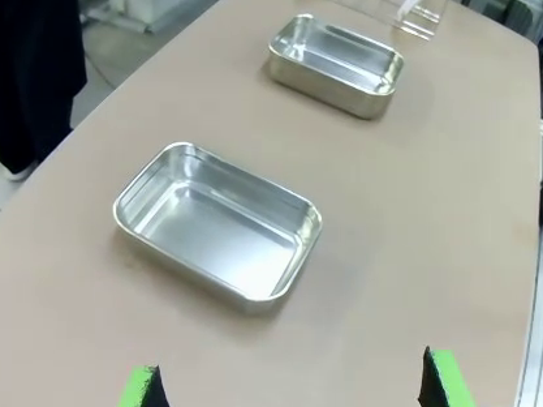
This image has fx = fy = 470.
As for pixel [542, 273] and pixel [111, 385], the farther away is pixel [542, 273].
As for pixel [102, 300] and pixel [535, 123], the farther away is pixel [535, 123].
As for pixel [266, 90] and pixel [487, 41], the farther away is pixel [487, 41].
Pixel [487, 41] and pixel [530, 151] sit about 32 cm from each other.
The camera depth at pixel [530, 151] is 68 cm.
Measured in 3D, the distance from pixel [535, 123] to pixel [102, 300] is 73 cm.
